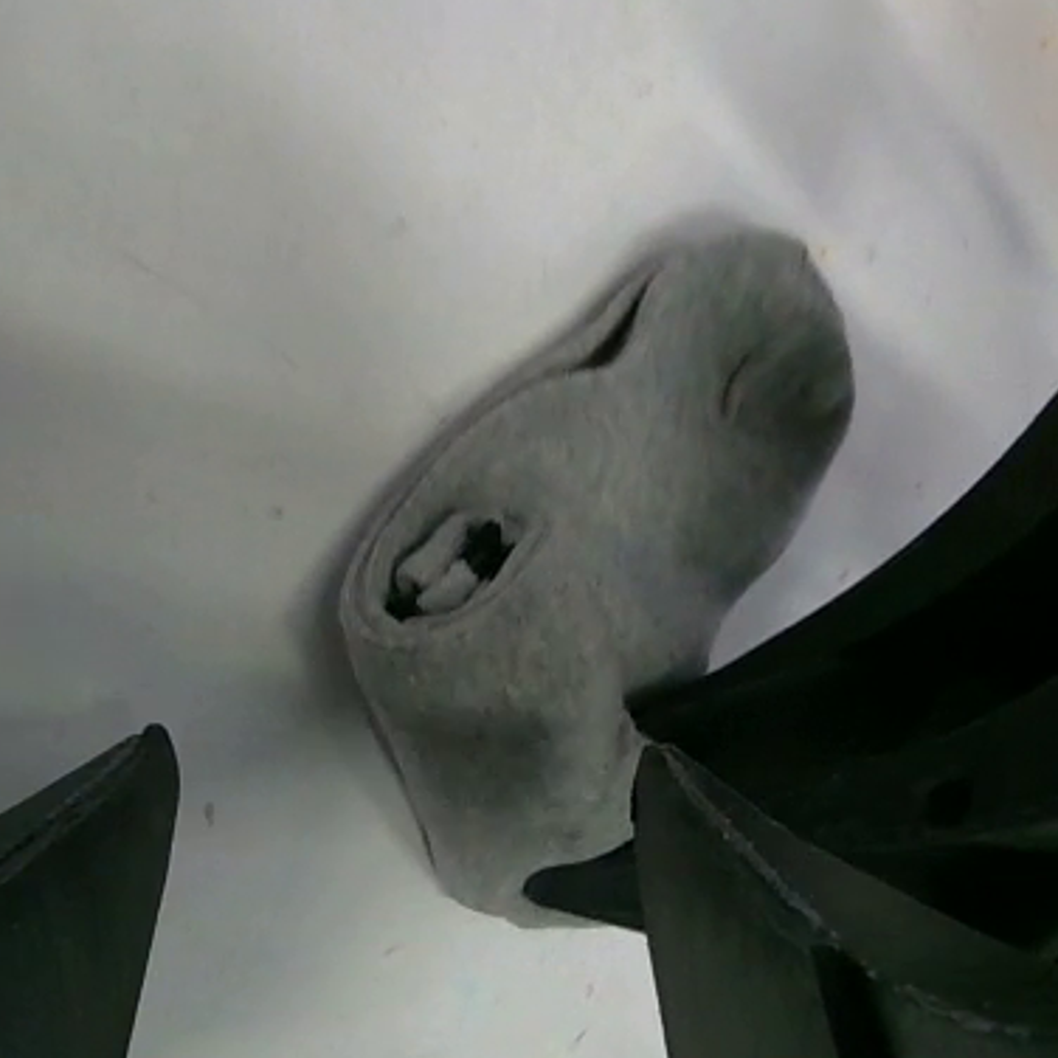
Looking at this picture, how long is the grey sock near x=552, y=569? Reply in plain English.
Judging from the image, the grey sock near x=552, y=569 is about 0.136 meters long.
